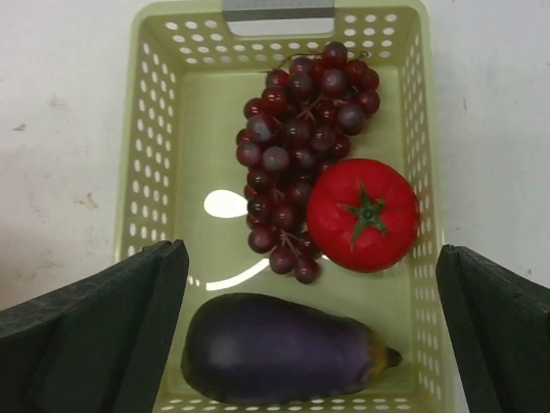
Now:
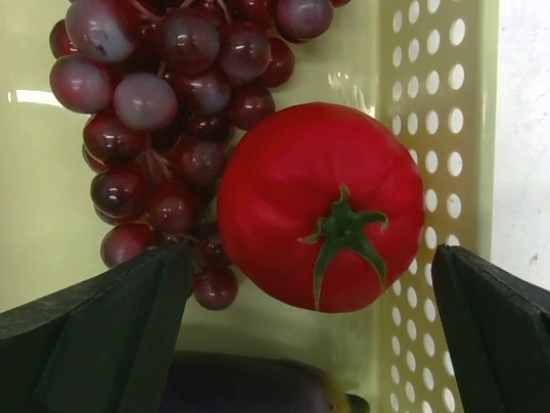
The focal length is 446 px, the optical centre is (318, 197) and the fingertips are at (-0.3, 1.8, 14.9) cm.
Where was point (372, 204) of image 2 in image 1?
[380, 199]
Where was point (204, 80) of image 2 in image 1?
[303, 151]
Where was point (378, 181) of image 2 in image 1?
[384, 188]
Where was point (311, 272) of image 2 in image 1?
[350, 238]
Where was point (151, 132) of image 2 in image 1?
[277, 177]
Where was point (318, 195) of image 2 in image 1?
[353, 195]
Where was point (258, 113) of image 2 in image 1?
[329, 169]
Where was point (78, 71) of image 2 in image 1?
[248, 147]
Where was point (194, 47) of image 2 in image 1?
[298, 133]
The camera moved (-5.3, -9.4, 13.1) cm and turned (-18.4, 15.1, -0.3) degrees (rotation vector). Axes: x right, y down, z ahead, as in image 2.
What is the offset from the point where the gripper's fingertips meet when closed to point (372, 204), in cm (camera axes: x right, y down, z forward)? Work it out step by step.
Match in image 1: (380, 199)
Lens distortion: small
Corrected for the turn = (380, 199) rotated by (18.4, -15.1, 0.3) degrees = (261, 50)
Parallax in y = 50 − 204 = -154 px
Pixels from centre = 50 − 197 = -147 px
Depth = (focal length × move down − pixels from centre × move ahead) / parallax = (446 × (-9.4) − (-147) × 13.1) / (-154) = (-4192.4 − (-1925.7)) / (-154) = -2266.7 / (-154) = 14.7 cm
Right of the camera = (x − centre x) × depth / focal length = (372 − 318) × 14.7 / 446 = 1.8 cm
Down from the camera = (y − centre y) × depth / focal length = (204 − 197) × 14.7 / 446 = 0.2 cm
From the fingertips = (right, down, depth) − fingertips = (1.8, 0.2, 14.7) − (-0.3, 1.8, 14.9) = (2.1, -1.6, -0.2) cm
Between the fingers? maybe
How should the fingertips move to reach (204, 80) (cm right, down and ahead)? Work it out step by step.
Match in image 1: (303, 151)
Lens distortion: small
Corrected for the turn = (303, 151) rotated by (18.4, -15.1, 0.3) degrees = (174, -12)
Parallax in y = -12 − 80 = -92 px
Pixels from centre = -12 − 197 = -209 px
Depth = (focal length × move down − pixels from centre × move ahead) / parallax = (446 × (-9.4) − (-209) × 13.1) / (-92) = (-4192.4 − (-2737.9)) / (-92) = -1454.5 / (-92) = 15.8 cm
Right of the camera = (x − centre x) × depth / focal length = (204 − 318) × 15.8 / 446 = -4.0 cm
Down from the camera = (y − centre y) × depth / focal length = (80 − 197) × 15.8 / 446 = -4.1 cm
From the fingertips = (right, down, depth) − fingertips = (-4.0, -4.1, 15.8) − (-0.3, 1.8, 14.9) = (-3.7, -5.9, 0.9) cm
Between the fingers? no
